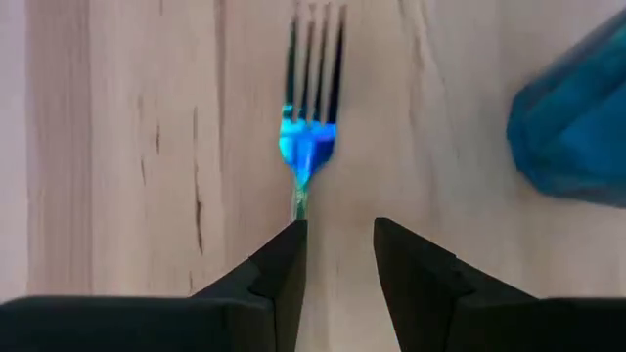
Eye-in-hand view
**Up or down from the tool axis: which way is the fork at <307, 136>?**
up

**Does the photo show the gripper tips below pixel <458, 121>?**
yes

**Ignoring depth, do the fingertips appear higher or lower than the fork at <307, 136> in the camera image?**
lower

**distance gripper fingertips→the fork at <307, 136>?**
roughly 50 millimetres

